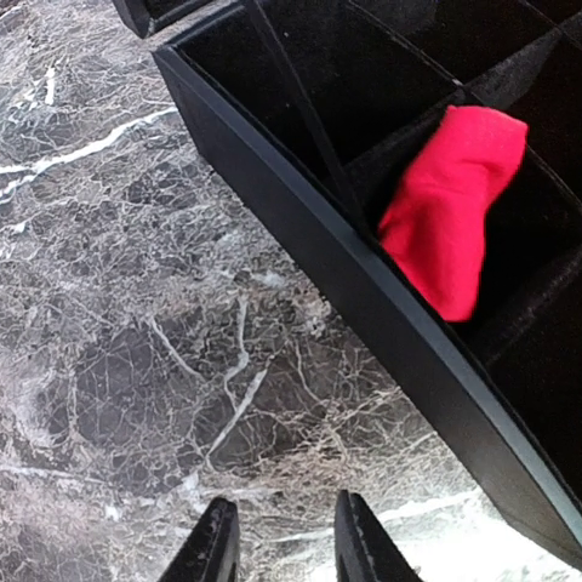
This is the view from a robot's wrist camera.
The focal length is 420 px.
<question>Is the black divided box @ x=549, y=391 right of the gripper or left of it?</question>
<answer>right</answer>
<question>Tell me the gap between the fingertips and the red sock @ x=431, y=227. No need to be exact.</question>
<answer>around 10 centimetres</answer>
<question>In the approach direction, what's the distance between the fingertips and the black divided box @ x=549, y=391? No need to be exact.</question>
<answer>around 6 centimetres</answer>
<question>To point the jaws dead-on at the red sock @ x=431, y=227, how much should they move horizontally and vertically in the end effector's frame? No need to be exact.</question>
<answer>right: 5 centimetres, up: 5 centimetres</answer>
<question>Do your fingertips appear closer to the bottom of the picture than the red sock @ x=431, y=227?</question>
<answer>yes</answer>
